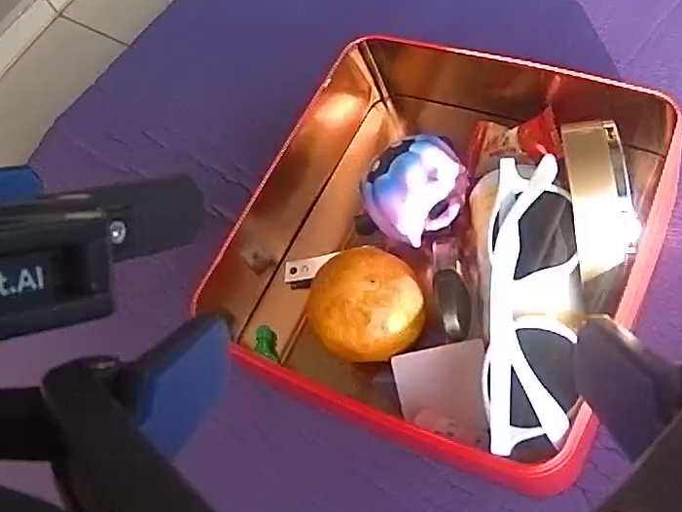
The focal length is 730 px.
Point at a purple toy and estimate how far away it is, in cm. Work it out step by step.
Pixel: (412, 186)
Edges: (372, 219), (458, 158)
Apparent size = sqrt((458 - 372)^2 + (219 - 158)^2) = 105 px
Actual size: about 5.0 cm
Distance = focal length * actual size / apparent size = 730 * 5.0 / 105 = 34.8 cm
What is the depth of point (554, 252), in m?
0.290
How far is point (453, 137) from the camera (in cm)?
41.2
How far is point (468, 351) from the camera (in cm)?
30.3
